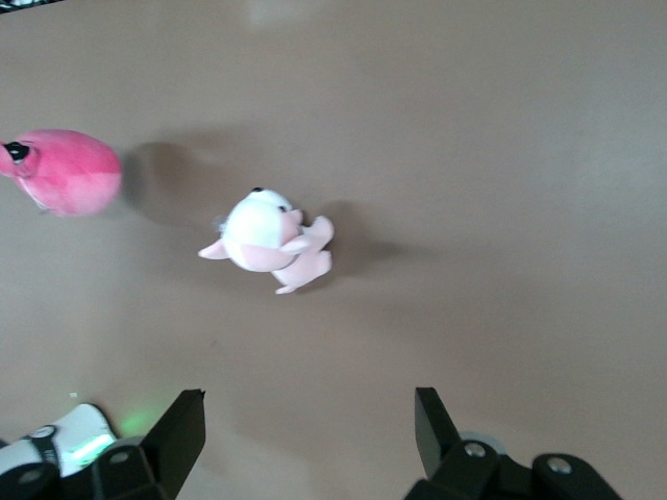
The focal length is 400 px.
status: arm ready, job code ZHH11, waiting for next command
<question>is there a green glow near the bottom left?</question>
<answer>yes, there's a green light glowing down there.</answer>
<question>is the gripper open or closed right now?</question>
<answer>it's open</answer>
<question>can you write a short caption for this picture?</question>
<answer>a robot gripper reaches toward soft toys on a plain beige surface.</answer>
<question>Now find how far point (102, 169) is from the pink toy at (63, 172).</question>
<answer>6.5 centimetres</answer>
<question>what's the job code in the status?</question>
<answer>ZHH11</answer>
